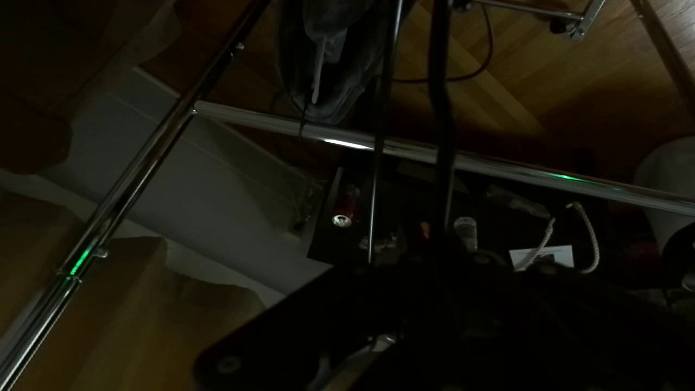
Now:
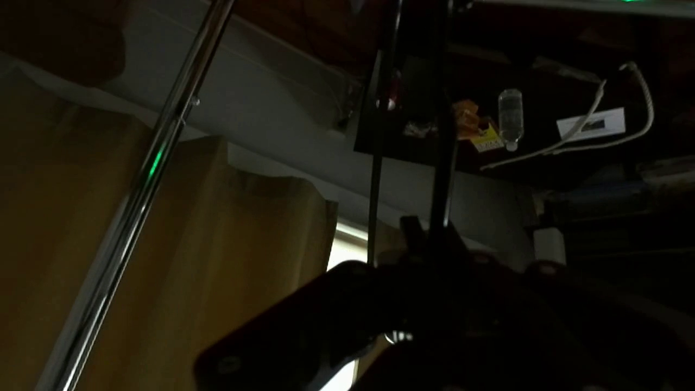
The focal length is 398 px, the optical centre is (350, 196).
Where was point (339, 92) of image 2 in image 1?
[298, 194]
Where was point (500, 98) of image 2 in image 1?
[456, 224]
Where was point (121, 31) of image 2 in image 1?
[68, 124]
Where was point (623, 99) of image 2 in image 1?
[571, 238]
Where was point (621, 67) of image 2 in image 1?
[567, 205]
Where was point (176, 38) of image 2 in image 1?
[136, 128]
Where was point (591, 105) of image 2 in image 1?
[542, 240]
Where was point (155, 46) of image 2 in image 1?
[111, 133]
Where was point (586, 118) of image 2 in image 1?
[537, 251]
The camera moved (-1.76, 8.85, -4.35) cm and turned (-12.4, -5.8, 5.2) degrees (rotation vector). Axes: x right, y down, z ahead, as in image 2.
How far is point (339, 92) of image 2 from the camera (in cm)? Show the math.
In image 1: (298, 194)
Lens distortion: small
With the camera's turn undone = (298, 194) rotated by (12.4, 5.8, -5.2) degrees = (334, 110)
Disparity in y = 110 - 92 = 18 px
Pixels from centre = 110 - 196 = -86 px
Depth = (focal length * move down - pixels from centre * move ahead) / disparity = (398 * 8.85 - (-86) * (-4.35)) / 18 = (3522.3 - 374.1) / 18 = 3148.2 / 18 = 174.9 cm
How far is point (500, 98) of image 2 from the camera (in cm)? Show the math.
In image 1: (456, 224)
Lens distortion: small
With the camera's turn undone = (456, 224) rotated by (12.4, 5.8, -5.2) degrees = (500, 125)
Disparity in y = 125 - 98 = 27 px
Pixels from centre = 125 - 196 = -71 px
Depth = (focal length * move down - pixels from centre * move ahead) / disparity = (398 * 8.85 - (-71) * (-4.35)) / 27 = (3522.3 - 308.85) / 27 = 3213.45 / 27 = 119.0 cm
